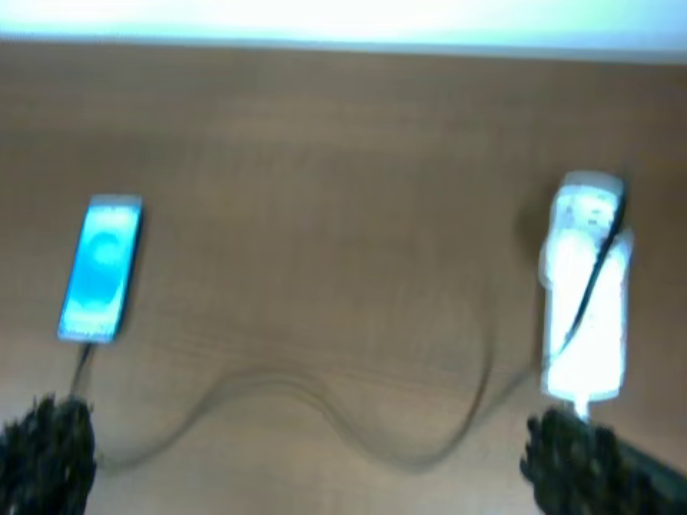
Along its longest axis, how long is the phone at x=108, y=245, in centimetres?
Probably 18.1 centimetres.
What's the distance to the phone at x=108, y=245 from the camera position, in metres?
0.557 metres from the camera.
